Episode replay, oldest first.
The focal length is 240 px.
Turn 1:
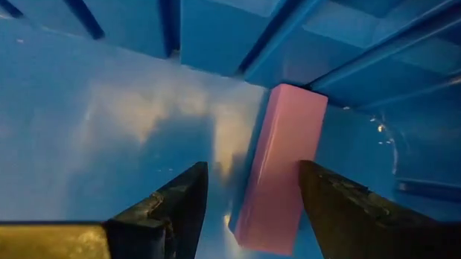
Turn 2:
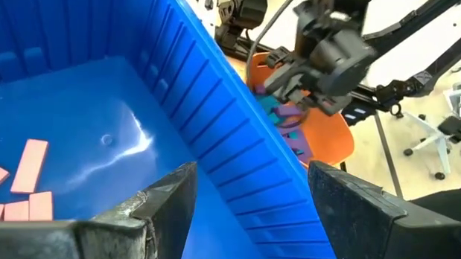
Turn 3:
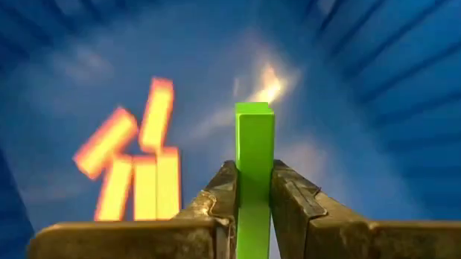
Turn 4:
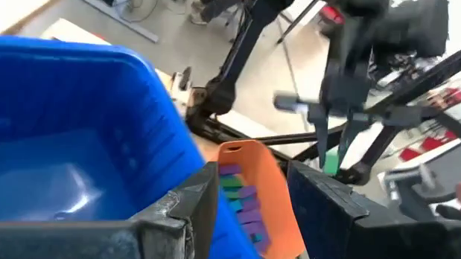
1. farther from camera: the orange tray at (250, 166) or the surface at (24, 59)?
The orange tray at (250, 166) is deeper.
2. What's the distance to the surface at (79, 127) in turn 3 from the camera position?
Somewhere near 28.0 cm.
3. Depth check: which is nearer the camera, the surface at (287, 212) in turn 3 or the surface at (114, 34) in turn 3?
The surface at (287, 212) in turn 3 is nearer.
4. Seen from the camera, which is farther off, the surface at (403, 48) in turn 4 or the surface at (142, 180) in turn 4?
I think the surface at (142, 180) in turn 4.
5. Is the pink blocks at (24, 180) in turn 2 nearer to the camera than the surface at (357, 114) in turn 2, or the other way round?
Going with the pink blocks at (24, 180) in turn 2.
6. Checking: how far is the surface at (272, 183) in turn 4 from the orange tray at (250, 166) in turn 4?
They're about 7.9 cm apart.
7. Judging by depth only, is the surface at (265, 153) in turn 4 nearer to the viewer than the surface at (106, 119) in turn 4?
No.
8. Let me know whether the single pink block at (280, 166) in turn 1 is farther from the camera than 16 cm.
No.
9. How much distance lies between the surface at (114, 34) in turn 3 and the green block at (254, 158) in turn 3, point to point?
That's roughly 28.8 cm.
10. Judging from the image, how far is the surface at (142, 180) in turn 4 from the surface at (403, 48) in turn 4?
They're about 42.7 cm apart.
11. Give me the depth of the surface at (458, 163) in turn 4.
That's 201.7 cm.
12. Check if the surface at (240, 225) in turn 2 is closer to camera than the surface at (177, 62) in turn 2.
No.
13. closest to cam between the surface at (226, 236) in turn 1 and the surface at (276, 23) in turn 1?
The closer one is the surface at (276, 23) in turn 1.
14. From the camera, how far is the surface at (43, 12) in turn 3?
That's 25.7 cm.
